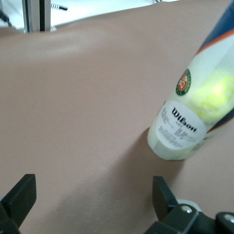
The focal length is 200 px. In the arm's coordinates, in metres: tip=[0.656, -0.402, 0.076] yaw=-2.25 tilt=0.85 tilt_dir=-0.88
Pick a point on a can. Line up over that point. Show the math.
Can: pixel (208, 105)
Where the gripper would land: (84, 214)
Error right in the image ≈ 0.107 m
Error up in the image ≈ 0.075 m
Image right, in the arm's axes = (cos(yaw), sin(yaw)) = (cos(-2.25), sin(-2.25)) = (-0.628, -0.778)
Image up, in the arm's axes = (-sin(yaw), cos(yaw)) = (0.778, -0.628)
Move = error right × image right + error up × image up = 0.107 × (-0.628, -0.778) + 0.075 × (0.778, -0.628) = (-0.009, -0.130) m
Goal = tip + move = (0.656, -0.402) + (-0.009, -0.130) = (0.647, -0.532) m
Distance to move = √((-0.009)² + (-0.130)²) = 0.130 m
Lined up before the move (within 0.02 m)? 0.130 ≥ 0.02, so no
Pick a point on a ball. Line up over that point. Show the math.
Ball: pixel (216, 92)
Where the gripper would land: (84, 214)
Error right in the image ≈ 0.106 m
Error up in the image ≈ 0.075 m
Image right, in the arm's axes = (cos(yaw), sin(yaw)) = (cos(-2.25), sin(-2.25)) = (-0.628, -0.778)
Image up, in the arm's axes = (-sin(yaw), cos(yaw)) = (0.778, -0.628)
Move = error right × image right + error up × image up = 0.106 × (-0.628, -0.778) + 0.075 × (0.778, -0.628) = (-0.008, -0.130) m
Goal = tip + move = (0.656, -0.402) + (-0.008, -0.130) = (0.648, -0.532) m
Distance to move = √((-0.008)² + (-0.130)²) = 0.130 m
Lined up before the move (within 0.02 m)? 0.130 ≥ 0.02, so no
